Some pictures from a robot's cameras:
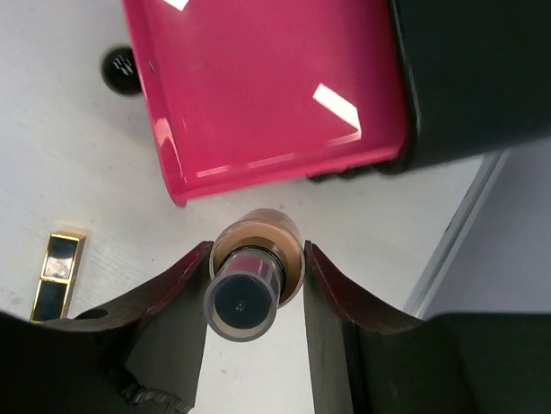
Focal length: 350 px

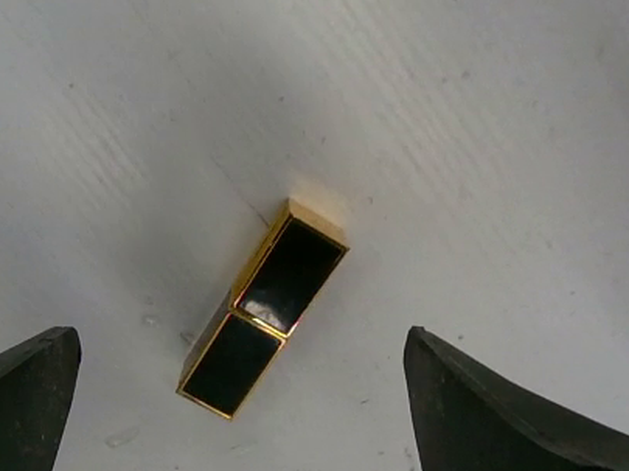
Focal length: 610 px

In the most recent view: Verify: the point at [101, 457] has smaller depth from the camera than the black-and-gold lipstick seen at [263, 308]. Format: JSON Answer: {"answer": false}
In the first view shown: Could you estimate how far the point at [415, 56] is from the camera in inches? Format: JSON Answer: {"answer_in": 7.5}
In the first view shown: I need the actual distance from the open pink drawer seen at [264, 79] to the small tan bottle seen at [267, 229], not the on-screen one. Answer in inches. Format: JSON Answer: {"answer_in": 5.3}
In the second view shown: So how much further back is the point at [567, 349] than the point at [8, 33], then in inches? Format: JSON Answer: {"answer_in": 1.7}
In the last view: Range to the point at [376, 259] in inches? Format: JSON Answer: {"answer_in": 8.5}
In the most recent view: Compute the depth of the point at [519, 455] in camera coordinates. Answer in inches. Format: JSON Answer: {"answer_in": 3.3}
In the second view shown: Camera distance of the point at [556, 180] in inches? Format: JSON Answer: {"answer_in": 8.4}
